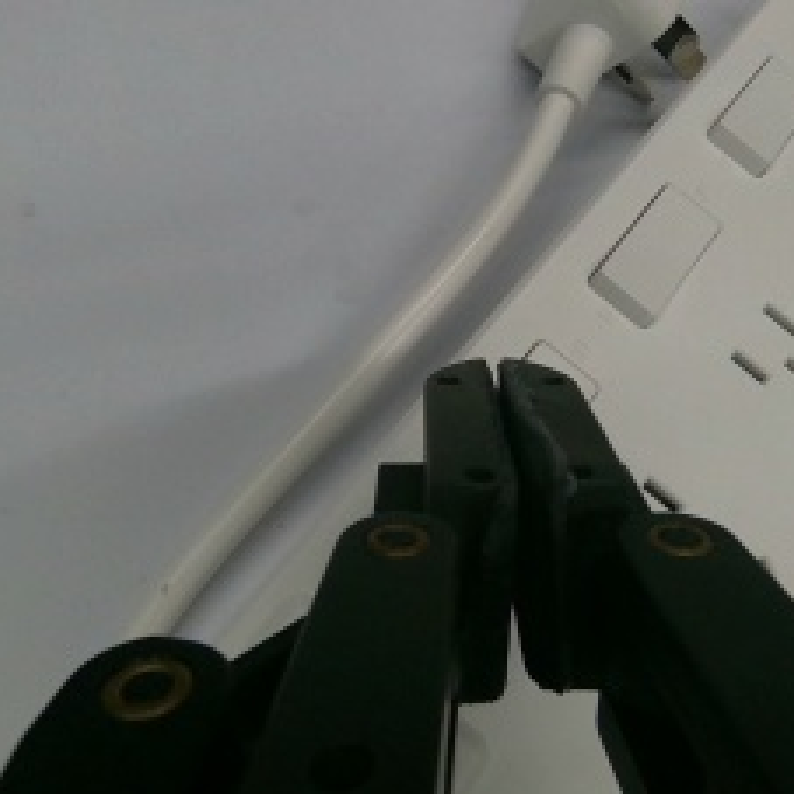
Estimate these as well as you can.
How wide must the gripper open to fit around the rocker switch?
roughly 0.014 metres
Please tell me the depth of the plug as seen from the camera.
roughly 0.157 metres
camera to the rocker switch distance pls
roughly 0.141 metres
